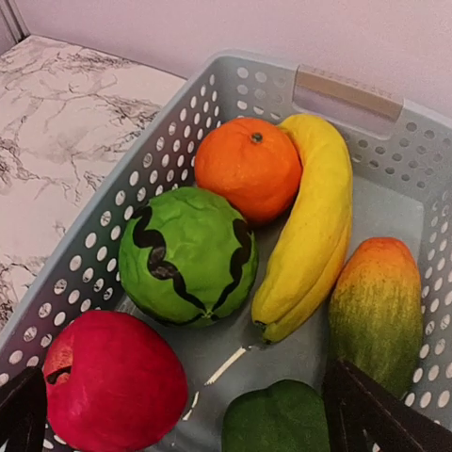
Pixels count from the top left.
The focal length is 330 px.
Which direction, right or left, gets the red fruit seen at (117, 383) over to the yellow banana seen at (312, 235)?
Right.
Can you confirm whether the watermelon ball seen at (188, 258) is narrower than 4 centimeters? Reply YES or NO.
NO.
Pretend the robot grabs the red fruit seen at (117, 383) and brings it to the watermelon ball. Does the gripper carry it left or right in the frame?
Right.
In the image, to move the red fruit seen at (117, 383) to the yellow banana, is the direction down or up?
Up.
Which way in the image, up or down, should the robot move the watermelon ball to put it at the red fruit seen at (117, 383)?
Down.
